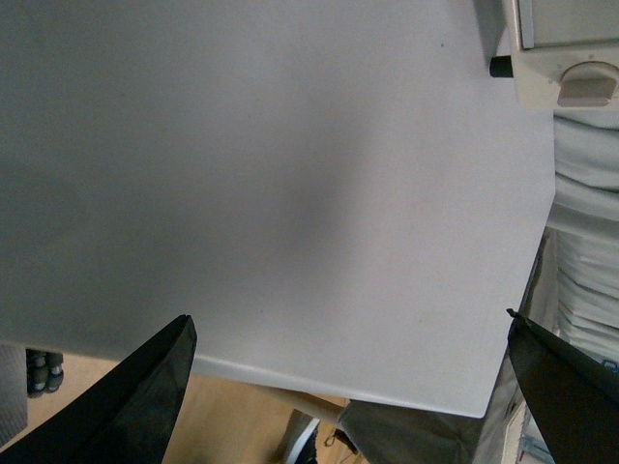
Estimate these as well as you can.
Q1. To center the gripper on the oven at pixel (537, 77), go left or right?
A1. right

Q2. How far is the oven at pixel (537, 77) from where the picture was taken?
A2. approximately 0.296 m

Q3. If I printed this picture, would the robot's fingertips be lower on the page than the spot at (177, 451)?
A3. no

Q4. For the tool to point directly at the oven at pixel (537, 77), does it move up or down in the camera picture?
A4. up

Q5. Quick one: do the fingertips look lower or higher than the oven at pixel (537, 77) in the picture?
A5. lower

